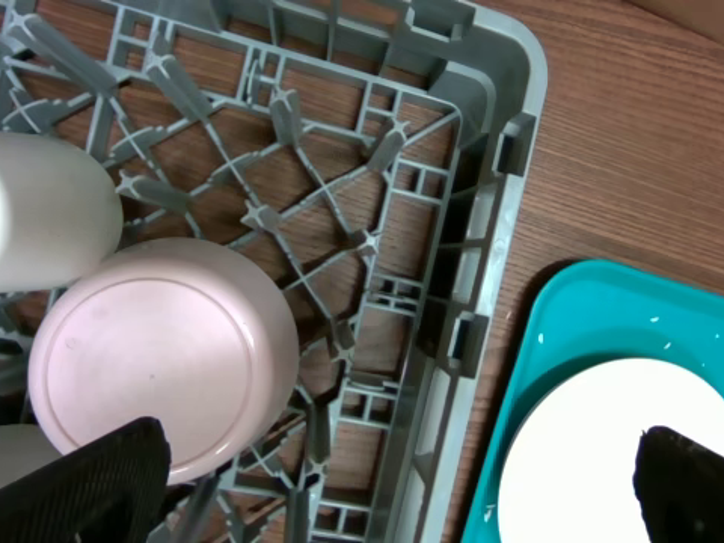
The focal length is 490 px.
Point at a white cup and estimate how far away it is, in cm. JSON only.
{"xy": [18, 198], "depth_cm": 17.4}
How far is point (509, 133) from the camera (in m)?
0.242
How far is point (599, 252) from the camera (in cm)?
34.5
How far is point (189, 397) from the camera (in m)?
0.208
